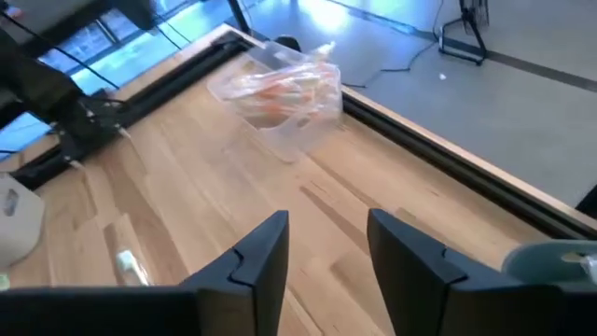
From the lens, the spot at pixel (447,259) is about 0.067 m away.
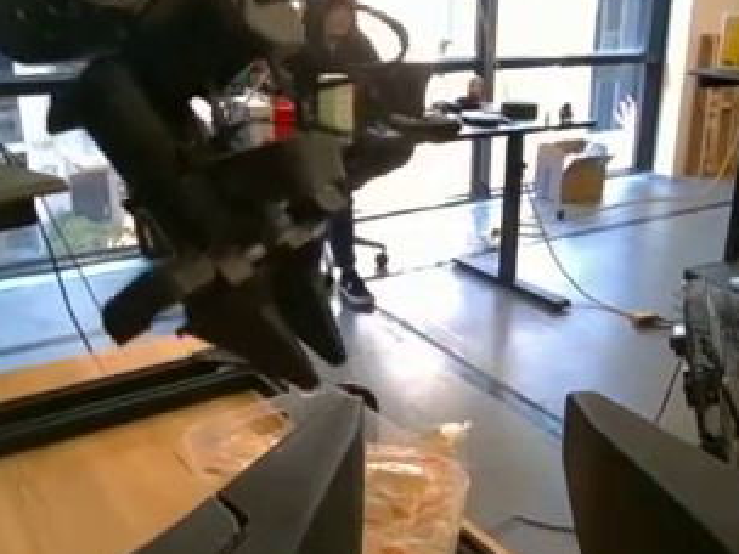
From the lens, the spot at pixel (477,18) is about 4.356 m away.
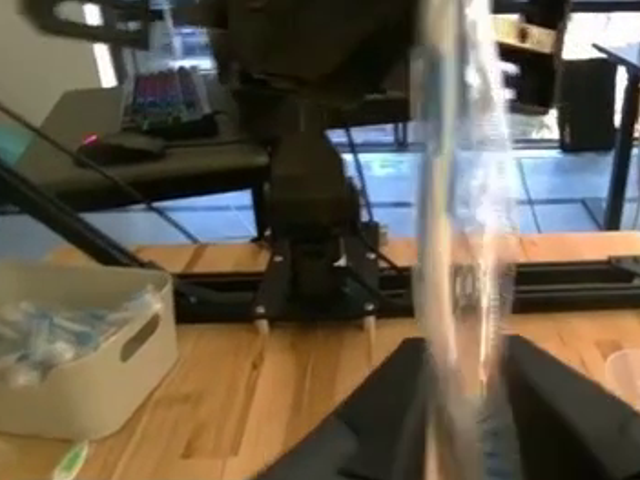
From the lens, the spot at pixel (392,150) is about 3.675 m away.
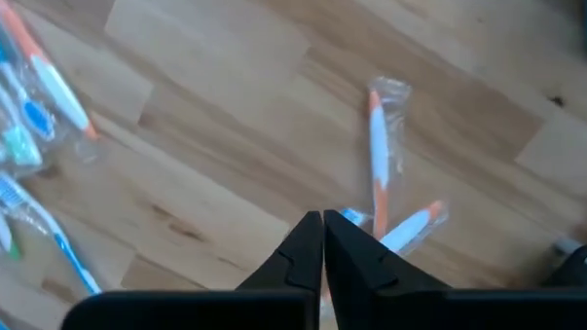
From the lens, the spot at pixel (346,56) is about 0.220 m away.
